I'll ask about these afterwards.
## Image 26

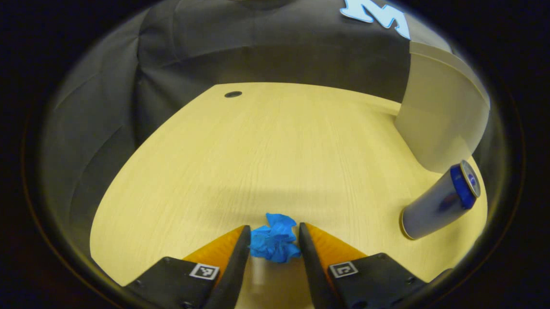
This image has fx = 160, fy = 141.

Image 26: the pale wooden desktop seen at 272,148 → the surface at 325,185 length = 106mm.
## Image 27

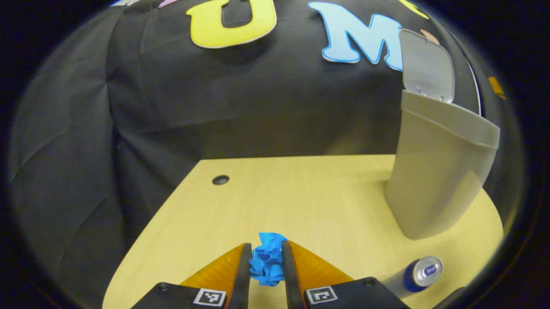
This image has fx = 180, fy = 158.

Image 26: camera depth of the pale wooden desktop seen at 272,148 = 250mm.
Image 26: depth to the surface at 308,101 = 396mm.
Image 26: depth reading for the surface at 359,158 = 234mm.
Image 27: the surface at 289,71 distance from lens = 382mm.
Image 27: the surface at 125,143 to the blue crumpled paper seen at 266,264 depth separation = 436mm.
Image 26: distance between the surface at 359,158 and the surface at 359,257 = 201mm.
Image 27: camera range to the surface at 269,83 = 403mm.
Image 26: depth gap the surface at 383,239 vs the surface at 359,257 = 59mm.
